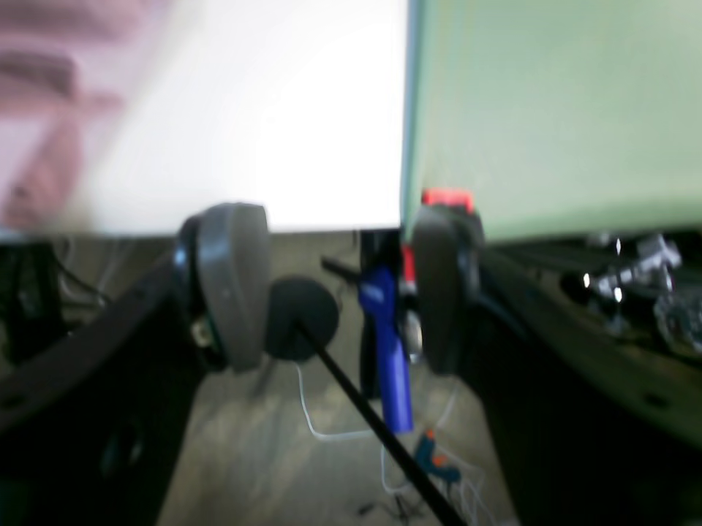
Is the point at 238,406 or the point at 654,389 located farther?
the point at 238,406

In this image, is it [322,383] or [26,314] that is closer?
[26,314]

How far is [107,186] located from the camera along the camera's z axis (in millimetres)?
170

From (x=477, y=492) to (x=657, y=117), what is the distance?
1281mm

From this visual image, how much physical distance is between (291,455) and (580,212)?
3.210 ft

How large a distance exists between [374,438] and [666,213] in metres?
0.972

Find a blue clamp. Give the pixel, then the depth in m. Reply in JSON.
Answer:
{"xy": [385, 342], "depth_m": 0.267}

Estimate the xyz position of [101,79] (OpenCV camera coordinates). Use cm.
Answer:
(-10.3, -7.6, 16.2)

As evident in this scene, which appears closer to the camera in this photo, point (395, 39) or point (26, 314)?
point (395, 39)

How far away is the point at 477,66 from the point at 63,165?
20.6cm

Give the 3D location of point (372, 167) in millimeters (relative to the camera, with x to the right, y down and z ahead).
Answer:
(11, -49, 208)

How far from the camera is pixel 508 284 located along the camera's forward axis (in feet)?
0.267

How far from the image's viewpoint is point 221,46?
6.90 inches

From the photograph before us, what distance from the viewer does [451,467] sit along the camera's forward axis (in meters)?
1.200

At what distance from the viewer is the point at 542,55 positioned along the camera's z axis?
23.2cm

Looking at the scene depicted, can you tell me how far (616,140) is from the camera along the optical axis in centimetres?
26.5

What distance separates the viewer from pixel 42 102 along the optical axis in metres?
0.155

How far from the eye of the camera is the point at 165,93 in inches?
6.73

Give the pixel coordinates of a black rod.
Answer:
[368,416]
